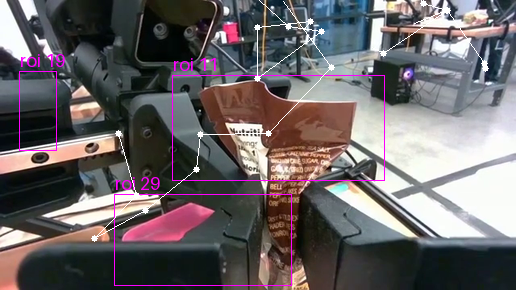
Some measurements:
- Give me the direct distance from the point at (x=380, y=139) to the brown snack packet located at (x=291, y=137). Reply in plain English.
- approx 2.693 meters
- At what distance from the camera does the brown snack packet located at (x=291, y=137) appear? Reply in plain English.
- The camera is 0.087 meters from the brown snack packet located at (x=291, y=137).
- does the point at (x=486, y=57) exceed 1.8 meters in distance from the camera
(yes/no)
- yes
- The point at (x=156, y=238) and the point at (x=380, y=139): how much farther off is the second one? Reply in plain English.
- By about 2.089 meters.
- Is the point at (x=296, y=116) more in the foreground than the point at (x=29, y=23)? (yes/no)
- yes
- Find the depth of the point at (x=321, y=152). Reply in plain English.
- The point at (x=321, y=152) sits about 0.088 meters away.
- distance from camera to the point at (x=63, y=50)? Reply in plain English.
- Estimated at 0.184 meters.
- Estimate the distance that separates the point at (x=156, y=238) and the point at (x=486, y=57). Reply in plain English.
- roughly 3.825 meters
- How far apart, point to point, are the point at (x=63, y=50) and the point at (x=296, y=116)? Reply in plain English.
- My estimate is 0.187 meters.
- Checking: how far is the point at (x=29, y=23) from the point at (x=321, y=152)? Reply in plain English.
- I'd say 1.473 meters.
